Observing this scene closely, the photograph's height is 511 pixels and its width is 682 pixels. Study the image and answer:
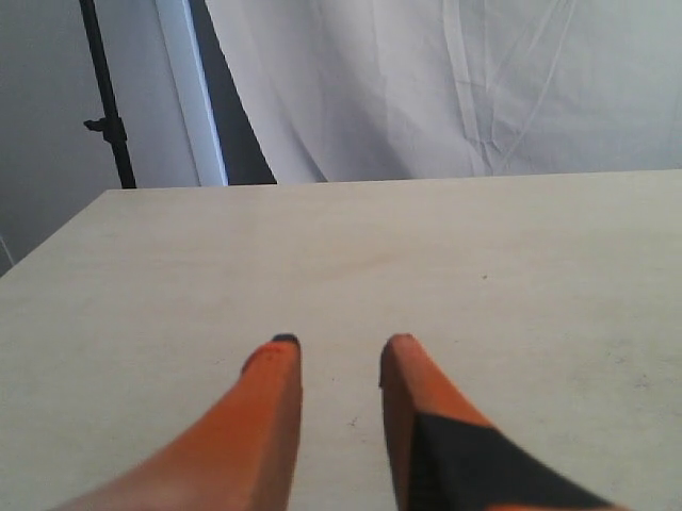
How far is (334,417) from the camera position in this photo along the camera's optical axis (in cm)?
34.9

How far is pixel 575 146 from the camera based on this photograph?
772 millimetres

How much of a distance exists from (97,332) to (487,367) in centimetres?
31.8

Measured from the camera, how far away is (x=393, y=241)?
54.6cm

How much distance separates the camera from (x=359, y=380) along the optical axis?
1.233ft

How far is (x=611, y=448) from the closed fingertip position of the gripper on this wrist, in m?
0.269

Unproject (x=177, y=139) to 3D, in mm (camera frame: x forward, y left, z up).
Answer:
(1074, 331, 187)

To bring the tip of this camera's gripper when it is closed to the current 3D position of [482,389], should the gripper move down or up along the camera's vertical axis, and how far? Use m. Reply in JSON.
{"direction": "down", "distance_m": 0.076}

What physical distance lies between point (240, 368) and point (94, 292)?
19.7 cm

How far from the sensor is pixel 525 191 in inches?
24.61

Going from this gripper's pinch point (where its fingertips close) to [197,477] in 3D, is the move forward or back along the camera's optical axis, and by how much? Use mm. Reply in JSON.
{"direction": "back", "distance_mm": 55}

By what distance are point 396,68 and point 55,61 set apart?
60.5cm

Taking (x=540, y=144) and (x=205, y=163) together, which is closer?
(x=540, y=144)

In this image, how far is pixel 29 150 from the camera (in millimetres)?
1066

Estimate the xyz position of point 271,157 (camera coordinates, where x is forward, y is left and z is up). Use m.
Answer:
(0.826, 0.108, 0.118)

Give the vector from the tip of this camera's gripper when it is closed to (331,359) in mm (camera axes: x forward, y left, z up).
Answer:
(278, 8, -65)

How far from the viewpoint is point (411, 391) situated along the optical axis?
0.090 m

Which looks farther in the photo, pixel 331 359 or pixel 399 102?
pixel 399 102

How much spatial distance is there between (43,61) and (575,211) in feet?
2.971

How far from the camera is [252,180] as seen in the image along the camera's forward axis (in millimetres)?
1095

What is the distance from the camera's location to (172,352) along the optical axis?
1.372 ft

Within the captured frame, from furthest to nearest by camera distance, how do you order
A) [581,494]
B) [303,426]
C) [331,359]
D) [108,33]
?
[108,33], [331,359], [303,426], [581,494]

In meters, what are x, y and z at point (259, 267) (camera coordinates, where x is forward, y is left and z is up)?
(0.520, 0.080, -0.036)

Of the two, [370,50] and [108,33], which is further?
[108,33]

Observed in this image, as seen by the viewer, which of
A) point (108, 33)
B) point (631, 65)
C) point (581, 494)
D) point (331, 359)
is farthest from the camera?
point (108, 33)

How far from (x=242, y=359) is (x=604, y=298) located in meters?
0.298

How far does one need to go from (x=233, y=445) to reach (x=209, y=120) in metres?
1.041
